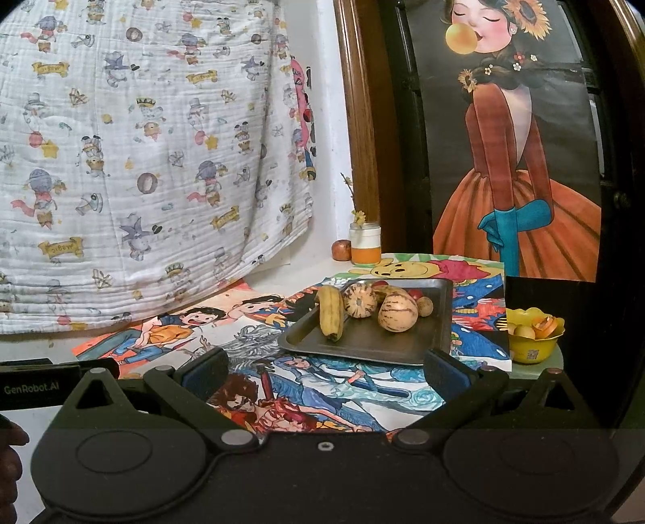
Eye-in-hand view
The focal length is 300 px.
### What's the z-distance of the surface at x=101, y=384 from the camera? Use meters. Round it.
0.07 meters.

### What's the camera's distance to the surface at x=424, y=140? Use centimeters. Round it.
91 centimeters.

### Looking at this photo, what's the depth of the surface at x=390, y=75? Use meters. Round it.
0.89 meters.

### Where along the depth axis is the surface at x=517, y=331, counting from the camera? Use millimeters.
677 millimeters.

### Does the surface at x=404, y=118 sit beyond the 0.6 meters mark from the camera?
Yes.

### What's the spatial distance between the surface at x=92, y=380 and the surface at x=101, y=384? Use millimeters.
3 millimeters.

